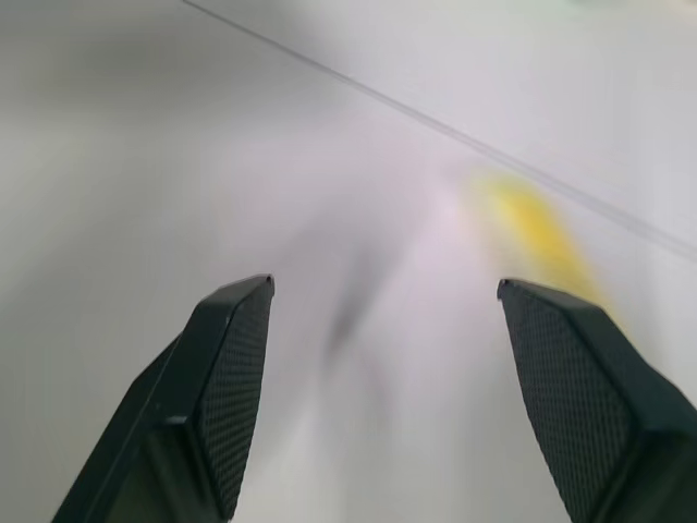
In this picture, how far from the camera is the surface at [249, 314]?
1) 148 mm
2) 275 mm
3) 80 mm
3) 80 mm
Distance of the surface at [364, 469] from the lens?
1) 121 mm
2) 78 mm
1) 121 mm
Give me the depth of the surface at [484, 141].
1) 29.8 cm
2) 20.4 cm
2) 20.4 cm
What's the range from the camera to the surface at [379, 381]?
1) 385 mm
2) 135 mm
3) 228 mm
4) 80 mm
2) 135 mm
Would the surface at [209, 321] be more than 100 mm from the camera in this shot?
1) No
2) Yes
1) No
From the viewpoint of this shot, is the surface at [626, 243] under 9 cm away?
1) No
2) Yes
1) No
